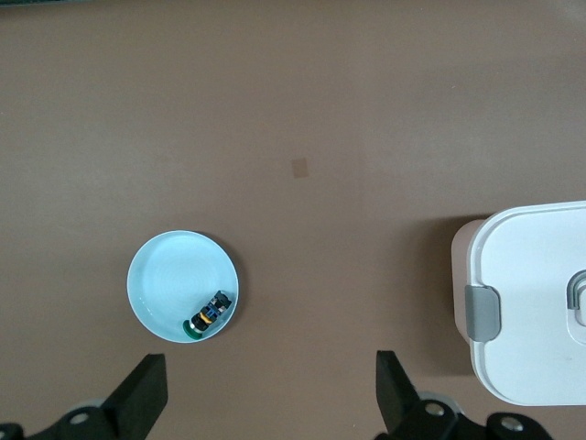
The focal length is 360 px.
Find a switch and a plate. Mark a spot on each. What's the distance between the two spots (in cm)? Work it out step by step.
Switch: pixel (209, 314), depth ~ 55.1 cm
Plate: pixel (166, 269), depth ~ 58.7 cm
Offset across the image ~ 10.3 cm
Depth offset = 58.7 - 55.1 = 3.6 cm
Total distance = sqrt(offset across the image**2 + depth offset**2) = sqrt(10.3**2 + 3.6**2) = 10.9 cm
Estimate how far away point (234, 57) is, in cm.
56.2
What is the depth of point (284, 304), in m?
0.581
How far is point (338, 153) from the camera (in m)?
0.561
